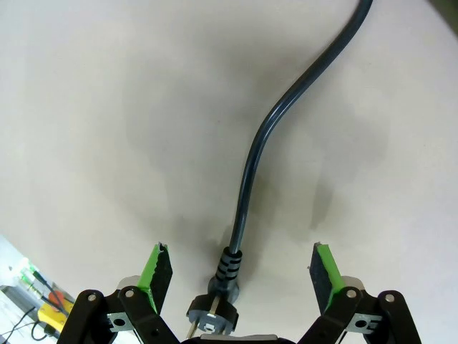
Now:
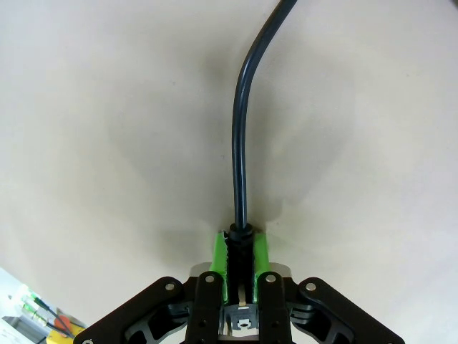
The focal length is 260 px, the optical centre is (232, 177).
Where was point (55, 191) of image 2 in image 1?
[83, 189]
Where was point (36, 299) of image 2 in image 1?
[34, 272]
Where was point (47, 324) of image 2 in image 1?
[42, 297]
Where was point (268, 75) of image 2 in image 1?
[296, 125]
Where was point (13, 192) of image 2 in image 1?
[38, 181]
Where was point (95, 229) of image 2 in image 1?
[117, 228]
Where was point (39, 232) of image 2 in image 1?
[59, 221]
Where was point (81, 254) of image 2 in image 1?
[99, 247]
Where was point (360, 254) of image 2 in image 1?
hidden
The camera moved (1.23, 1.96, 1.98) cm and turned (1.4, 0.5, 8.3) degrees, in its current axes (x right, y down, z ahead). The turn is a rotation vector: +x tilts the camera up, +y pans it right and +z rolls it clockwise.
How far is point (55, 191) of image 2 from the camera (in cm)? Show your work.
Same point in image 1: (83, 189)
Lens distortion: too large to triangulate
Depth by eye ≈ 15.0 cm
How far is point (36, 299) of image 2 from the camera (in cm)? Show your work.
Same point in image 1: (34, 272)
Lens distortion: too large to triangulate
Depth by eye ≈ 35.8 cm
